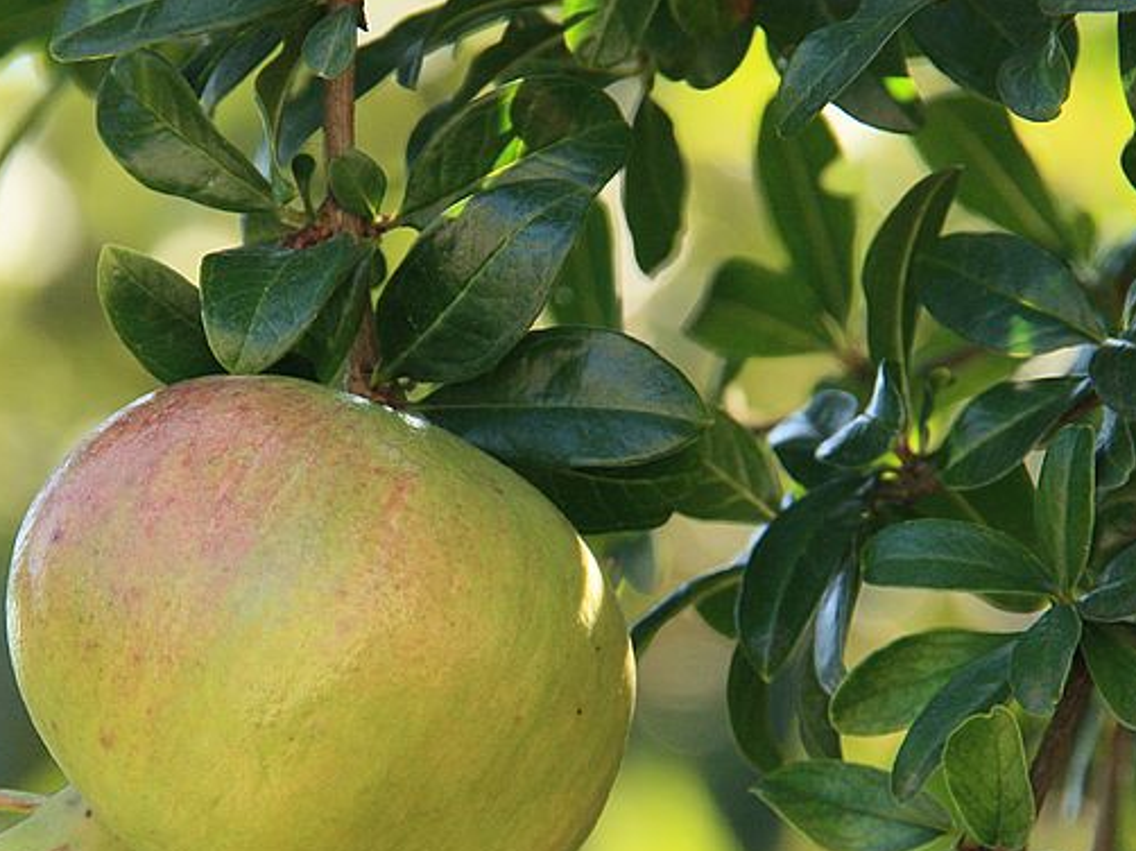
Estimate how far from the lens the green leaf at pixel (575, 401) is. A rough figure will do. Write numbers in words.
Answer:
forty-four centimetres
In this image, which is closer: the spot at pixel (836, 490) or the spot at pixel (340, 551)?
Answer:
the spot at pixel (340, 551)
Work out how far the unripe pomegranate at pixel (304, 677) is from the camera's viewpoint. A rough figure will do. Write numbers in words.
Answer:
forty-one centimetres
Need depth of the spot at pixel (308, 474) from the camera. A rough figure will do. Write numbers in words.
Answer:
forty-two centimetres
